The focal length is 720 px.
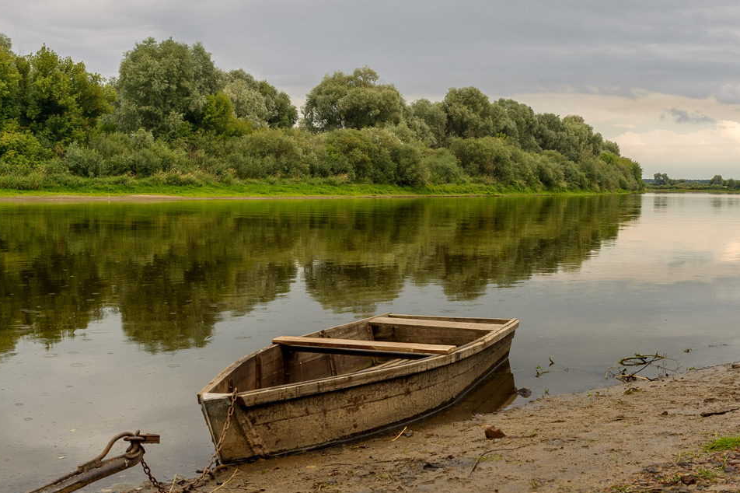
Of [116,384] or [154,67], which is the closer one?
[116,384]

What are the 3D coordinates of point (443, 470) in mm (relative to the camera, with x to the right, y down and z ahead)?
(766, 2323, 7564)

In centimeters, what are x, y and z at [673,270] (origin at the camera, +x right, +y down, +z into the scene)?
(1001, 80, 2368)

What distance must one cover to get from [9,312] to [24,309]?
31cm

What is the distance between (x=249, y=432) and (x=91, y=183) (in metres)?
61.1

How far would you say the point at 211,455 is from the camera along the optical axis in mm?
8265

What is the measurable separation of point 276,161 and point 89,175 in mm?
18975

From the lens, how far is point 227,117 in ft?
261

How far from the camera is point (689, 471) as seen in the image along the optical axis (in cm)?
676

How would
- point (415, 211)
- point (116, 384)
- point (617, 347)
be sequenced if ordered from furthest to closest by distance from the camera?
point (415, 211) > point (617, 347) > point (116, 384)

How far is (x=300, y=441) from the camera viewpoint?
8.20 meters

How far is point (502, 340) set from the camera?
11518mm

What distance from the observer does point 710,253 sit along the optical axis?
29.6 meters

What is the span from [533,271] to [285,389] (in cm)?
1628

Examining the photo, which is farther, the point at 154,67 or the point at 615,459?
the point at 154,67

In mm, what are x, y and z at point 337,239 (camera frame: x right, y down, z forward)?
(-1404, -297, 31757)

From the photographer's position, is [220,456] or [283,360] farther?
[283,360]

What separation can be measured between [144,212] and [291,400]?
42.2m

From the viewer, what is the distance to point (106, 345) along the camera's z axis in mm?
12936

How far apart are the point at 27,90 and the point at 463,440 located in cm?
7030

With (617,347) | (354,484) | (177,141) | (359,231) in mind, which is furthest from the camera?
(177,141)

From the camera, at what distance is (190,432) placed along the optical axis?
8.91 m

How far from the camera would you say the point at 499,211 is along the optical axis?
60640 mm
